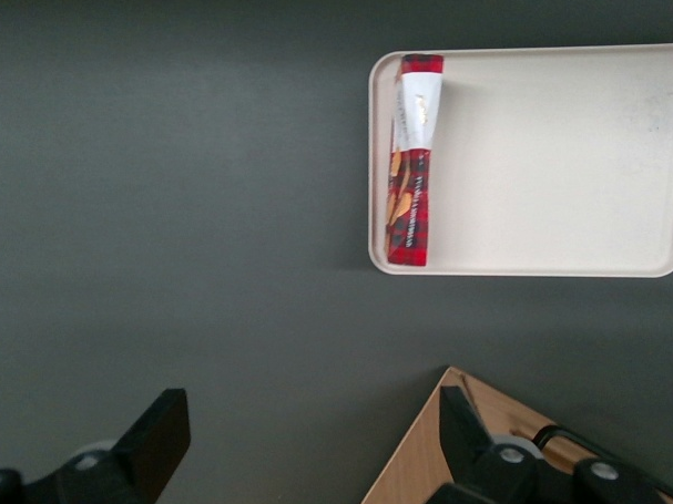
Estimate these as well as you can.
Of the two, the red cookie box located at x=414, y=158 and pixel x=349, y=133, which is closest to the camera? the red cookie box located at x=414, y=158
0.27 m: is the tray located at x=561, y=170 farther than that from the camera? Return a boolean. true
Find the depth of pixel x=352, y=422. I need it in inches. 23.3 in
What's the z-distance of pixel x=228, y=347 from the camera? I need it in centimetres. 59.1 cm
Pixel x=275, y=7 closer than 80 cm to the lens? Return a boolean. true
